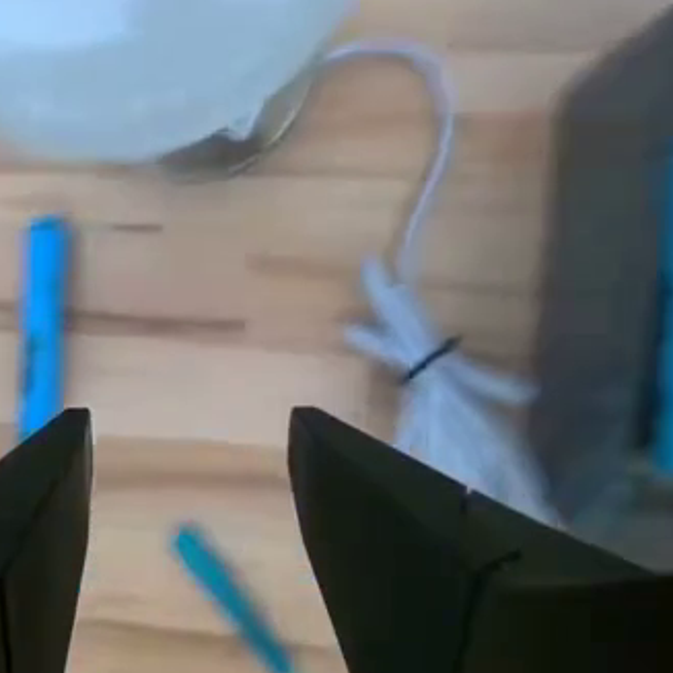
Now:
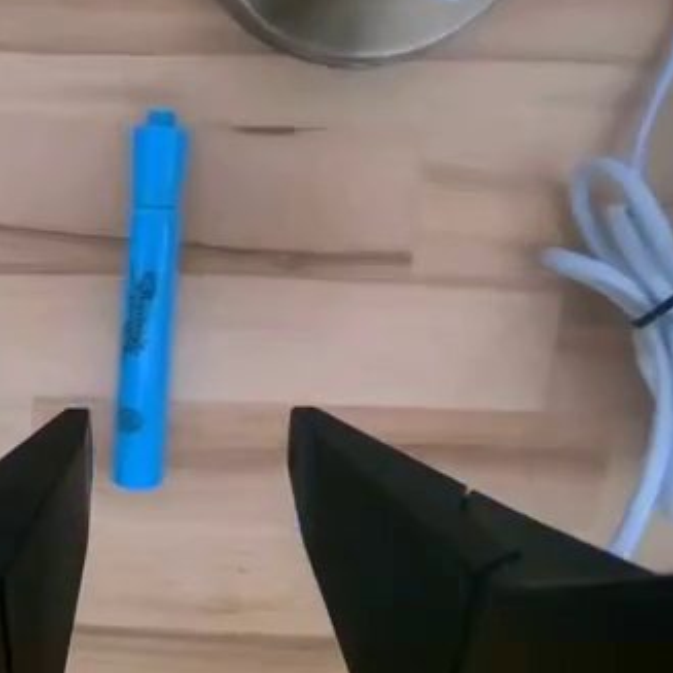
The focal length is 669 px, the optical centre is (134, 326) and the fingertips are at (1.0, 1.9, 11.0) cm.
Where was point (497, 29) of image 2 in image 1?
[297, 151]
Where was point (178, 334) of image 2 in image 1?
[66, 378]
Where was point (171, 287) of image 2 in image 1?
[58, 343]
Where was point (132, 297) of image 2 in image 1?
[29, 350]
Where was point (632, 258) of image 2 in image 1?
[401, 332]
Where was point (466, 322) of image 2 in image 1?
[285, 377]
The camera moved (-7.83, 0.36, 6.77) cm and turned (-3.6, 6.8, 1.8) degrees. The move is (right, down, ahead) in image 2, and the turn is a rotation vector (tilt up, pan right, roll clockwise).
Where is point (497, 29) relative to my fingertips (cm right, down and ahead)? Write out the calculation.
Match in image 1: (297, 151)
Lens distortion: small
With the camera's turn undone = (297, 151) rotated by (3.6, -6.8, -1.8) degrees = (211, 106)
Shift in x = 211 − 497 = -286 px
Pixels from centre = 211 − 134 = 77 px
Depth = (focal length × move right − pixels from centre × move ahead) / shift = (669 × (-7.83) − 77 × 6.77) / (-286) = (-5238.27 − 521.29) / (-286) = -5759.56 / (-286) = 20.1 cm
Right of the camera = (x − centre x) × depth / focal length = (497 − 134) × 20.1 / 669 = 10.9 cm
Down from the camera = (y − centre y) × depth / focal length = (29 − 326) × 20.1 / 669 = -8.9 cm
Offset = (right, down, depth) − fingertips = (10.9, -8.9, 20.1) − (1.0, 1.9, 11.0) = (9.9, -10.8, 9.1) cm
Is that point where the fingertips would close? no
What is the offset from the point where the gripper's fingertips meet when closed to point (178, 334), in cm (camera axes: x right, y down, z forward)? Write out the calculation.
Match in image 1: (66, 378)
Lens distortion: small
With the camera's turn undone = (66, 378) rotated by (3.6, -6.8, -1.8) degrees = (-14, 340)
Shift in x = -14 − 178 = -192 px
Pixels from centre = -14 − 134 = -148 px
Depth = (focal length × move right − pixels from centre × move ahead) / shift = (669 × (-7.83) − (-148) × 6.77) / (-192) = (-5238.27 − (-1001.96)) / (-192) = -4236.31 / (-192) = 22.1 cm
Right of the camera = (x − centre x) × depth / focal length = (178 − 134) × 22.1 / 669 = 1.5 cm
Down from the camera = (y − centre y) × depth / focal length = (334 − 326) × 22.1 / 669 = 0.3 cm
Offset = (right, down, depth) − fingertips = (1.5, 0.3, 22.1) − (1.0, 1.9, 11.0) = (0.5, -1.6, 11.1) cm
Is that point where the fingertips would close? no
